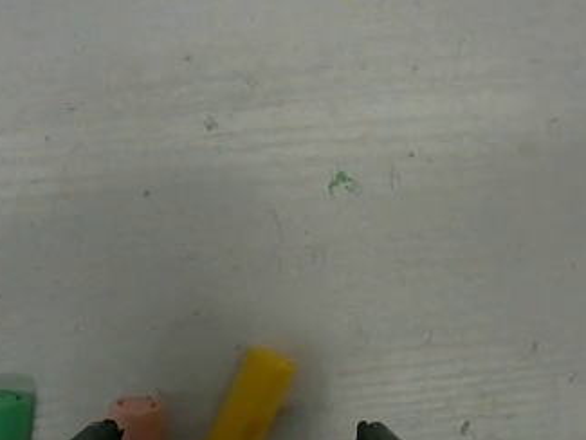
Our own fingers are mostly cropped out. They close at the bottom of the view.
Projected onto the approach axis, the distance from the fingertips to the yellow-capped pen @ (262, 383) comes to 0.7 inches.
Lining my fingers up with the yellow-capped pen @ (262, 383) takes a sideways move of 0.1 inches to the right.
